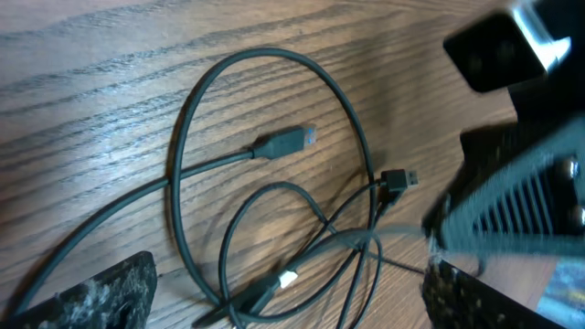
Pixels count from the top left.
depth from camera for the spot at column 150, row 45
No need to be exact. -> 13cm, roughly.
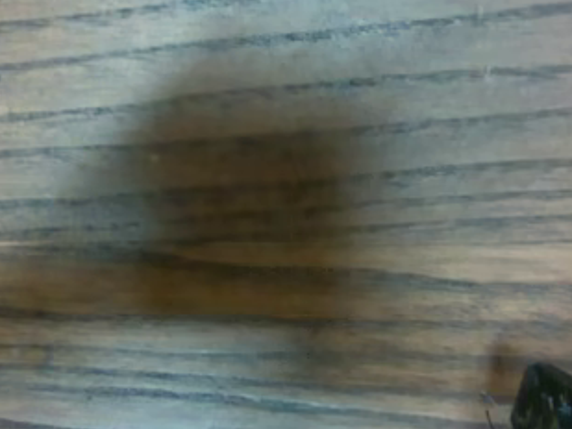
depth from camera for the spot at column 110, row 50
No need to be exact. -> 10cm, roughly.
